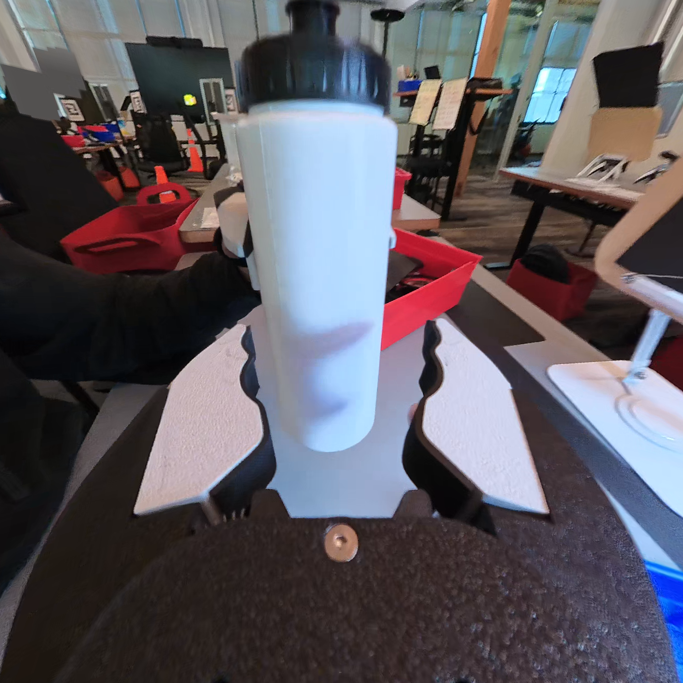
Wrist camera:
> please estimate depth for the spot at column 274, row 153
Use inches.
4 in.
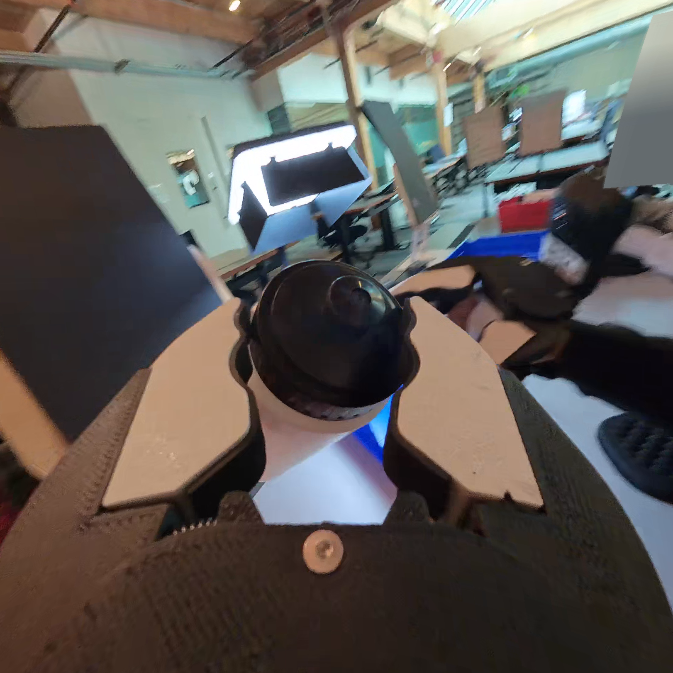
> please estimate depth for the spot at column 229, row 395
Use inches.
3 in.
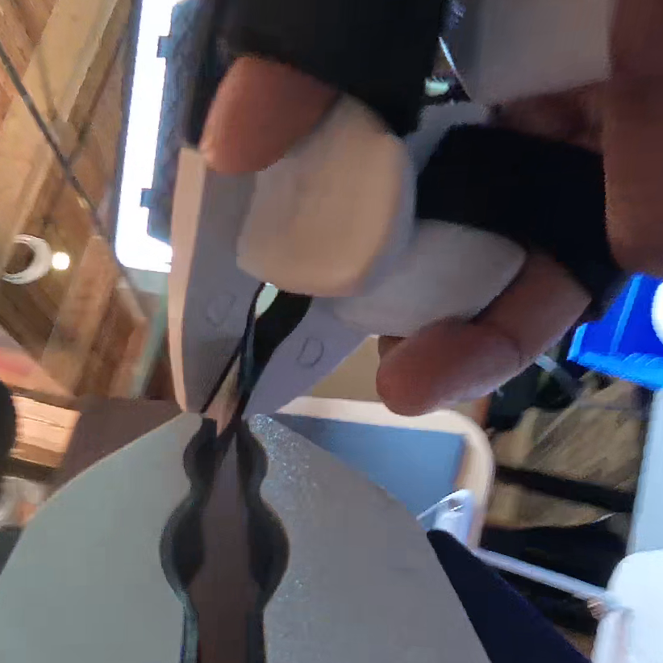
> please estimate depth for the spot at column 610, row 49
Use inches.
4 in.
